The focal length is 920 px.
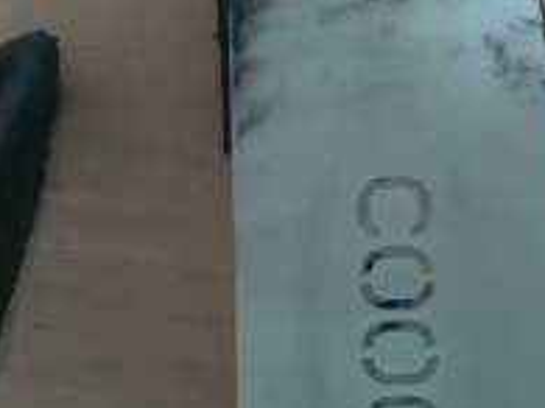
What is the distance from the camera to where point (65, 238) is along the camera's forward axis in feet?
0.49

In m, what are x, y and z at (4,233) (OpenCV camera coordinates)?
(-0.030, 0.003, 0.106)

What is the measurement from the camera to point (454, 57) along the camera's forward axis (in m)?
0.12

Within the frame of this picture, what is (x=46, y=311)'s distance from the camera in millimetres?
148

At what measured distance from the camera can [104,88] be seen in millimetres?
149

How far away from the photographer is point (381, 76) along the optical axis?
0.12m

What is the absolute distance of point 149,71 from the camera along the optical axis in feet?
0.49

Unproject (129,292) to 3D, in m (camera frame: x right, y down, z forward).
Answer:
(-0.022, 0.013, 0.147)

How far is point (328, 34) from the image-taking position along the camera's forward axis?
0.394 feet

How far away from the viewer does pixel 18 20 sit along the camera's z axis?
0.15 metres
